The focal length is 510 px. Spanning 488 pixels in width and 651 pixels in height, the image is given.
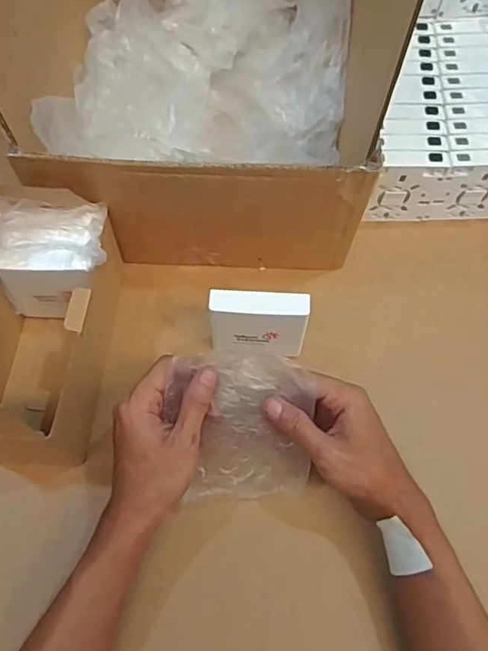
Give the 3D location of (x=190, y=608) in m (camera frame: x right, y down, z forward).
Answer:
(-0.044, 0.232, 0.415)

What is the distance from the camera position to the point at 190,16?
1.846 feet

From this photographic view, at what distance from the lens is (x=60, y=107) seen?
471 millimetres

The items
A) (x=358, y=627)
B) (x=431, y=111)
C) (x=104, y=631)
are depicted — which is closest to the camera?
(x=104, y=631)

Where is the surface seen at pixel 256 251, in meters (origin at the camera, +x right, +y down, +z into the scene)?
(0.012, -0.075, 0.531)

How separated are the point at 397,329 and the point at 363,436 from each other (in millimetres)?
188

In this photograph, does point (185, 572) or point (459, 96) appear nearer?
point (185, 572)

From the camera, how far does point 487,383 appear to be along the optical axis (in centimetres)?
51.2

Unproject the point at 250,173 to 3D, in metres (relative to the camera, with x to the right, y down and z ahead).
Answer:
(0.005, -0.125, 0.427)

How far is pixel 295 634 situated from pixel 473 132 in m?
0.505

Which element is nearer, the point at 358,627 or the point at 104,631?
the point at 104,631

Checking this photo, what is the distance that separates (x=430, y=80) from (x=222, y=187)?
11.75 inches

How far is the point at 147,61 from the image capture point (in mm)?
505

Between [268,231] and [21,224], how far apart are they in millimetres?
222

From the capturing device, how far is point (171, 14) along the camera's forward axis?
56.5 cm

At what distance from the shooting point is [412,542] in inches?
14.72

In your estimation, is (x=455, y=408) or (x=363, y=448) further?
(x=455, y=408)

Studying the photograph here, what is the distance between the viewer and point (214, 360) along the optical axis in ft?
1.337

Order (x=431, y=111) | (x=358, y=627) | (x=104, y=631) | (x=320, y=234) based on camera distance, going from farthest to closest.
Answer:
(x=431, y=111) > (x=320, y=234) > (x=358, y=627) > (x=104, y=631)

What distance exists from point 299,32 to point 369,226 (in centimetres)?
22.2

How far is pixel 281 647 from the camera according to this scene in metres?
0.401

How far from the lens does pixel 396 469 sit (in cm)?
38.6

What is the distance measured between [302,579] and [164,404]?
0.610 feet
